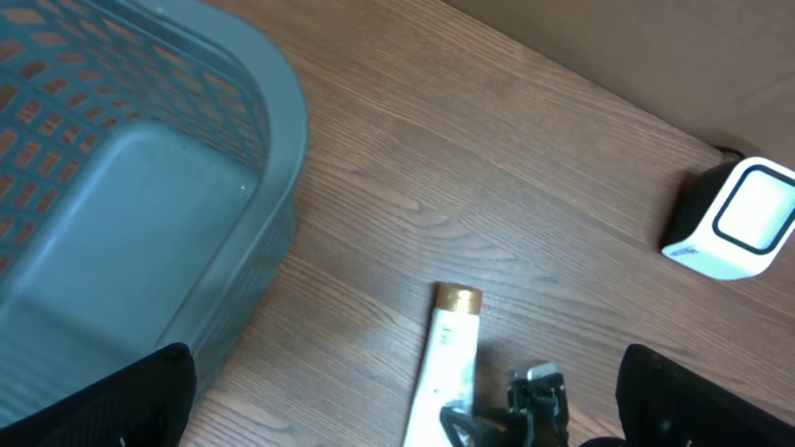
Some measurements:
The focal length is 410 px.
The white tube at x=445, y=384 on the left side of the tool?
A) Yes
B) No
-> B
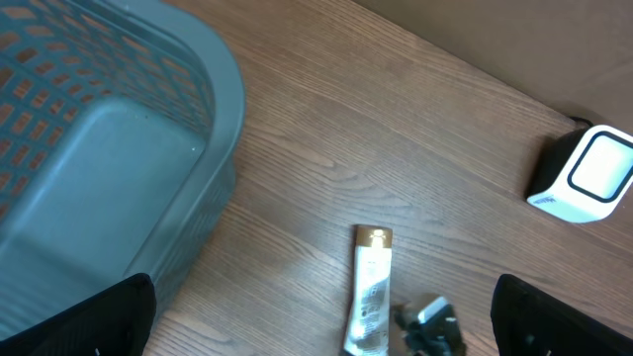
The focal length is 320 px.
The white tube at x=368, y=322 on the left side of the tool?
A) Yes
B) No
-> B
